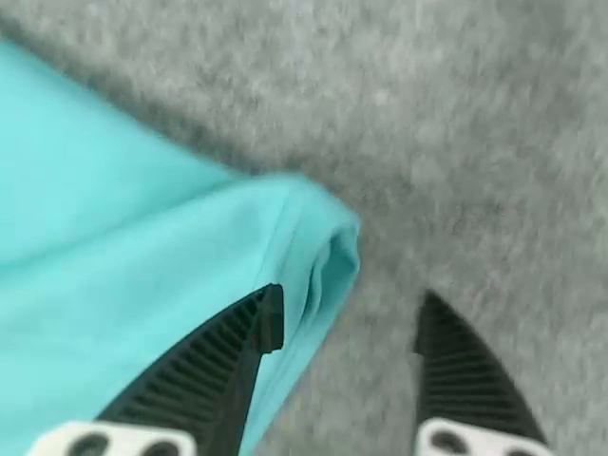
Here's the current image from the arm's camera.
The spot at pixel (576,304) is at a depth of 19.2 cm.
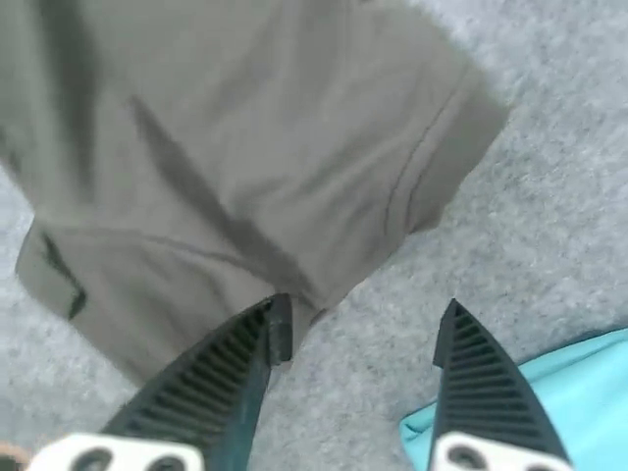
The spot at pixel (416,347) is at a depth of 23.3 cm.
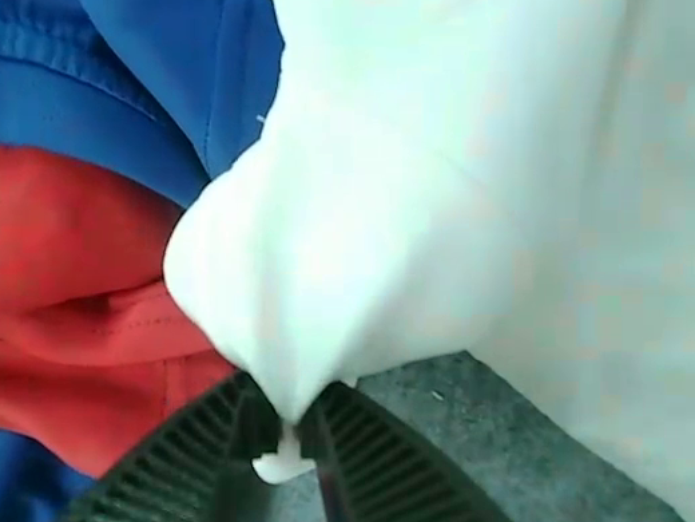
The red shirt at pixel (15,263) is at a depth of 13.5 cm.
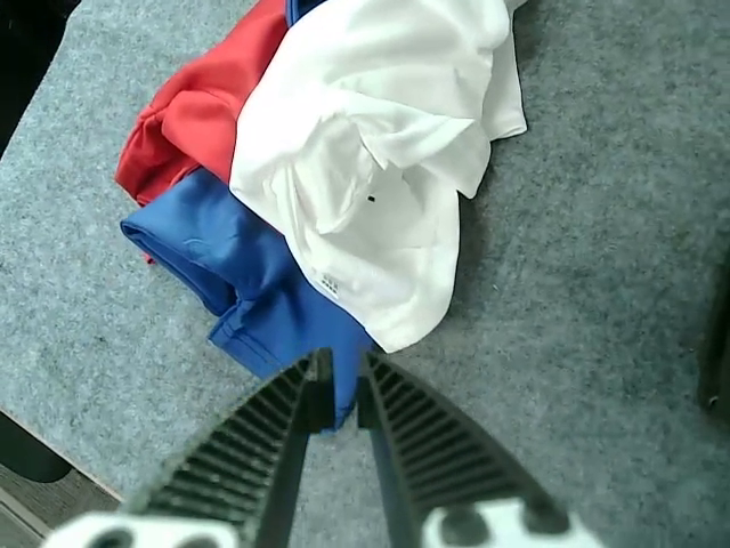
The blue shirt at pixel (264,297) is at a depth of 30.8 cm.
